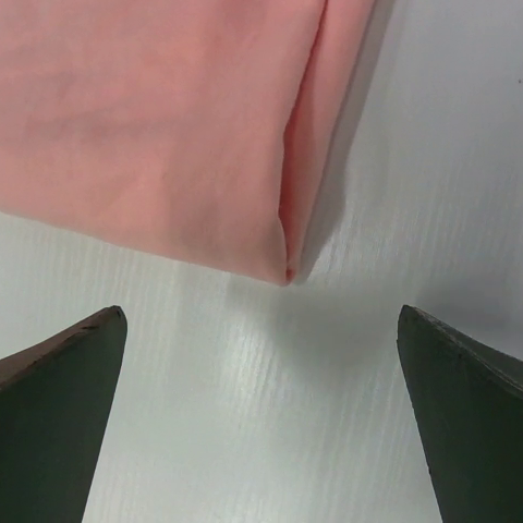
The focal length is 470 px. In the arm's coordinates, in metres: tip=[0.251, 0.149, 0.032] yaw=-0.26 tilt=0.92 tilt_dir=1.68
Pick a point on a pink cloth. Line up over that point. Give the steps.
Pink cloth: at (121, 119)
Going straight down, the gripper lands at: (291, 307)
Offset right in the picture ≈ -0.069 m
Offset up in the picture ≈ 0.073 m
Picture right, in the arm's axes = (cos(yaw), sin(yaw)) = (cos(-0.26), sin(-0.26)) = (0.966, -0.257)
Picture up, in the arm's axes = (-sin(yaw), cos(yaw)) = (0.257, 0.966)
Move = offset right · picture right + offset up · picture up = -0.069 · (0.966, -0.257) + 0.073 · (0.257, 0.966) = (-0.048, 0.088) m
Goal = tip + move = (0.251, 0.149) + (-0.048, 0.088) = (0.203, 0.237) m
Length of the move = √((-0.048)² + 0.088²) = 0.100 m
Lined up to begin with (within 0.02 m)? 0.100 ≥ 0.02, so no
